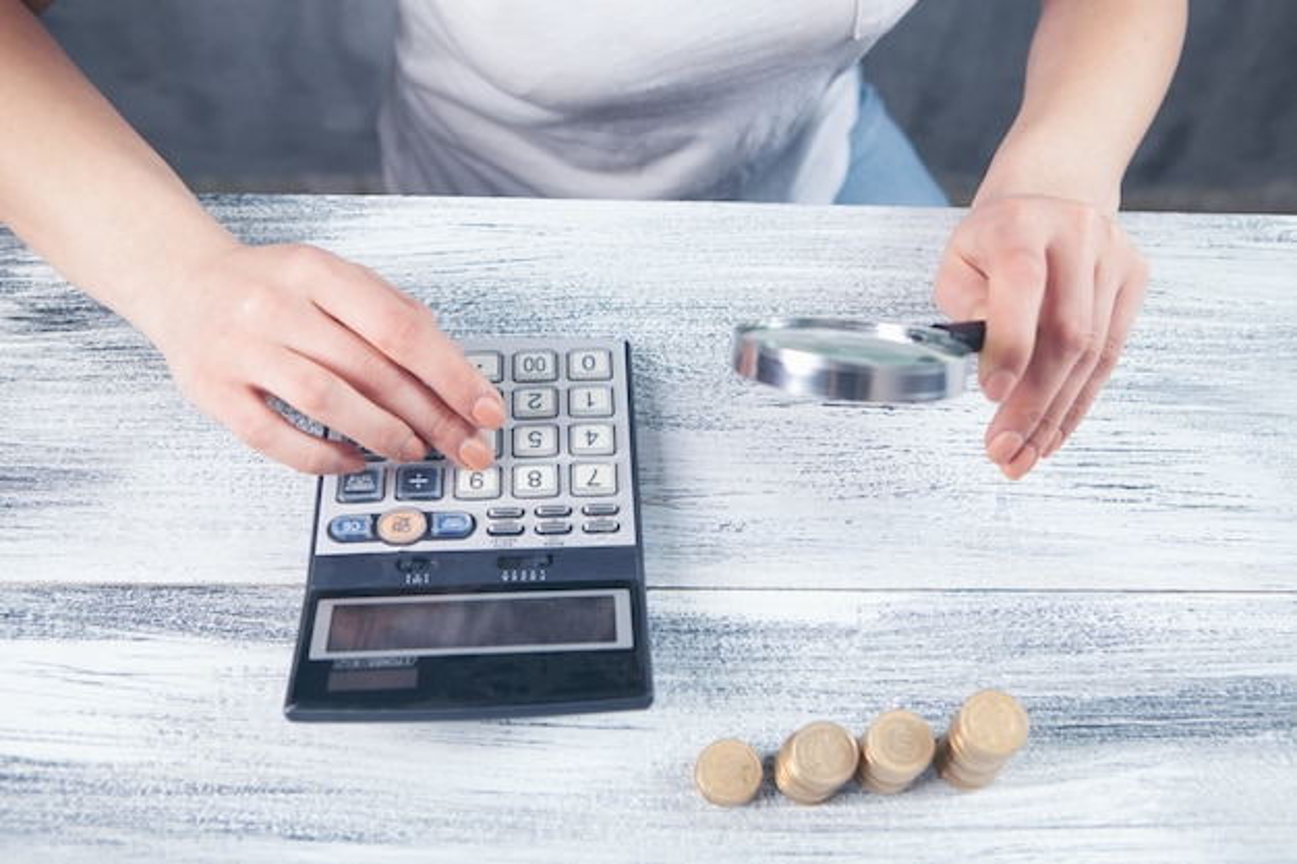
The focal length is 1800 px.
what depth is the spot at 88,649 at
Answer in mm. 776 mm
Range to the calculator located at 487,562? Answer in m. 0.79 m
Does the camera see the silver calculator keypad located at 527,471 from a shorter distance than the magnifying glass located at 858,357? no
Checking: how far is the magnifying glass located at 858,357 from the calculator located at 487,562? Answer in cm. 20 cm
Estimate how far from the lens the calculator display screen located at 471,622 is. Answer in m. 0.77 m
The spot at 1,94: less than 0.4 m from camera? no
